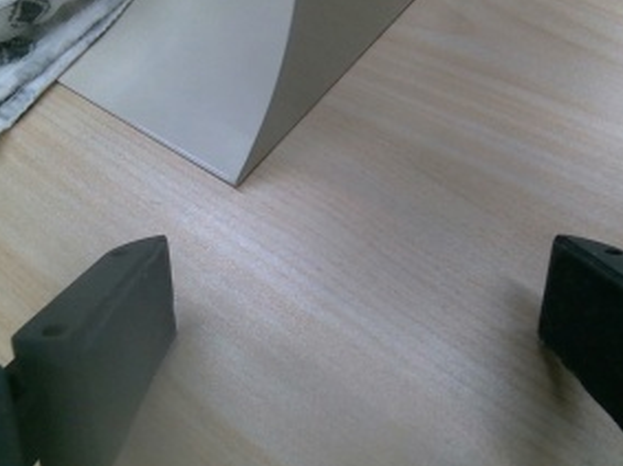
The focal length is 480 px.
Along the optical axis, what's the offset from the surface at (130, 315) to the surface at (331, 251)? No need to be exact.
0.05 m
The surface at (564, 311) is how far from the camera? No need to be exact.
0.08 m
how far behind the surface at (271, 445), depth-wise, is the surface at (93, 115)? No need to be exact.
0.04 m
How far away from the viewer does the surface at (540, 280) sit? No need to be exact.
0.11 m
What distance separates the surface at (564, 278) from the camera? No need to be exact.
0.08 m
